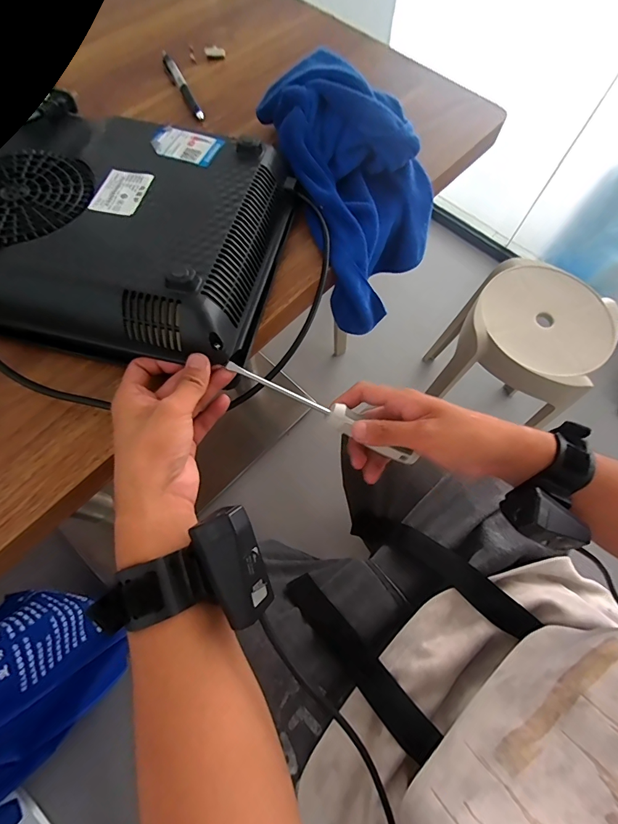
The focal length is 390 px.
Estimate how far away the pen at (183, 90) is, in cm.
50.0
